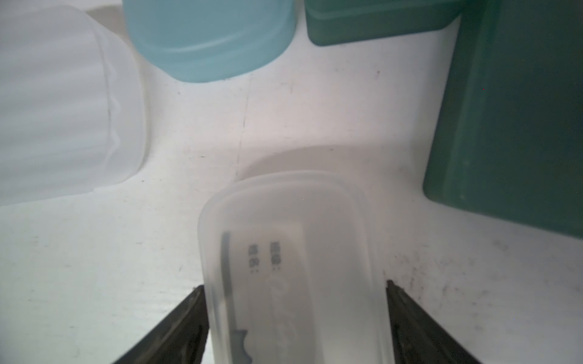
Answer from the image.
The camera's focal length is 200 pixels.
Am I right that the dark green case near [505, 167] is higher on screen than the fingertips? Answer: Yes.
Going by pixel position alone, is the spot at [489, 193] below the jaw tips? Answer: No.
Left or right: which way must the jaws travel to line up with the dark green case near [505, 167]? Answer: Right.
